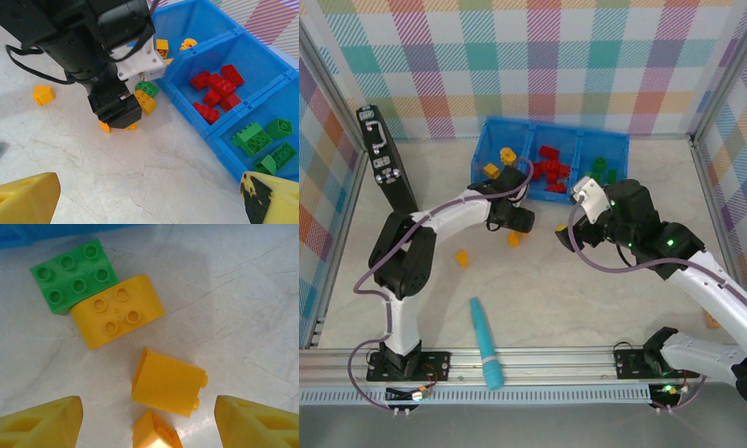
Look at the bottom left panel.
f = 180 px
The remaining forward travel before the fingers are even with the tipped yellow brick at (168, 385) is 0.02 m.
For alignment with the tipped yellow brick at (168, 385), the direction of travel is right.
